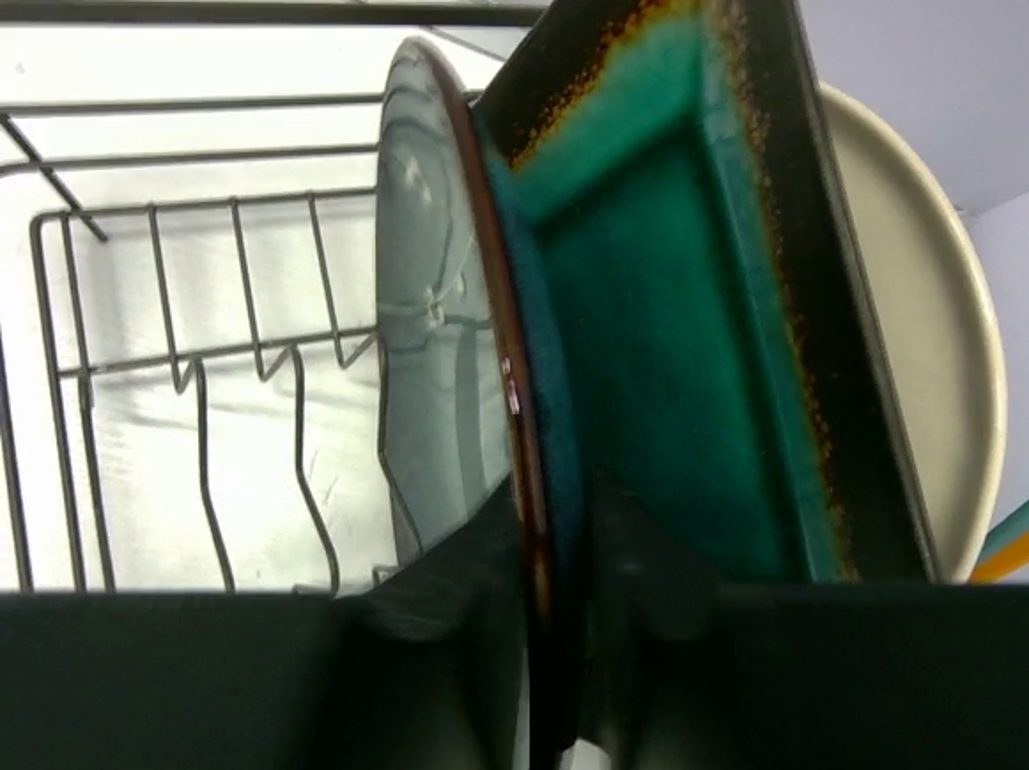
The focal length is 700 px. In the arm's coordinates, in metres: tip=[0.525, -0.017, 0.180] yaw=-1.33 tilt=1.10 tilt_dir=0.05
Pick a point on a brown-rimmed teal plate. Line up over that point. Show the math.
Brown-rimmed teal plate: pixel (682, 333)
Going straight down, the gripper lands at: (437, 507)
Gap right in the picture ~ 0.035 m
Gap up in the picture ~ 0.038 m
Picture right, in the arm's axes = (cos(yaw), sin(yaw)) = (cos(-1.33), sin(-1.33)) = (0.238, -0.971)
Picture up, in the arm's axes = (-sin(yaw), cos(yaw)) = (0.971, 0.238)
Move = gap right * picture right + gap up * picture up = 0.035 * (0.238, -0.971) + 0.038 * (0.971, 0.238) = (0.045, -0.025) m
New position = tip + move = (0.525, -0.017) + (0.045, -0.025) = (0.570, -0.042) m
Distance to move = sqrt(0.045**2 + (-0.025)**2) = 0.051 m
Lined up before moving (within 0.02 m)? 0.051 >= 0.02, so no
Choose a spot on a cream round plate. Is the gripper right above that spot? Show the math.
Cream round plate: pixel (930, 333)
Going straight down, the gripper lands at: (437, 507)
Gap right in the picture ~ 0.088 m
Gap up in the picture ~ 0.035 m
Picture right, in the arm's axes = (cos(yaw), sin(yaw)) = (cos(-1.33), sin(-1.33)) = (0.238, -0.971)
Picture up, in the arm's axes = (-sin(yaw), cos(yaw)) = (0.971, 0.238)
Move = gap right * picture right + gap up * picture up = 0.088 * (0.238, -0.971) + 0.035 * (0.971, 0.238) = (0.055, -0.077) m
New position = tip + move = (0.525, -0.017) + (0.055, -0.077) = (0.580, -0.094) m
Distance to move = sqrt(0.055**2 + (-0.077)**2) = 0.095 m
Lined up (within 0.02 m)? 0.095 >= 0.02, so no
